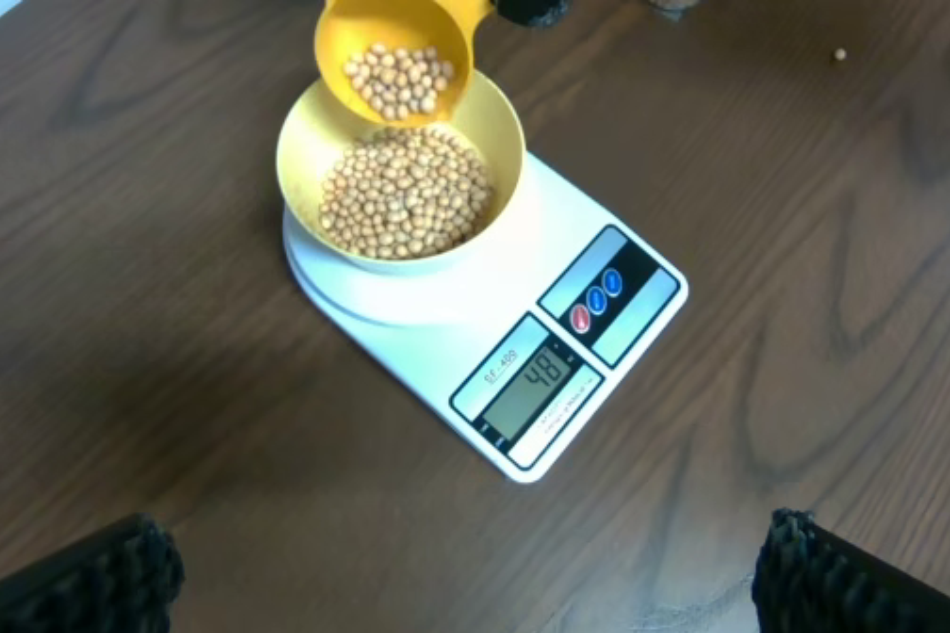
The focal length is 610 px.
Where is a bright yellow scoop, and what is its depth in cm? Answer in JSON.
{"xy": [443, 31], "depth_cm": 24.5}
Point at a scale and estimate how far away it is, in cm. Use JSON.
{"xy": [511, 336], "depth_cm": 32.8}
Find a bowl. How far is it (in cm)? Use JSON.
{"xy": [323, 129], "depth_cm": 31.8}
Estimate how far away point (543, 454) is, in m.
0.314
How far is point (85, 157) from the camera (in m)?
0.385
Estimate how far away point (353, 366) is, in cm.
34.3
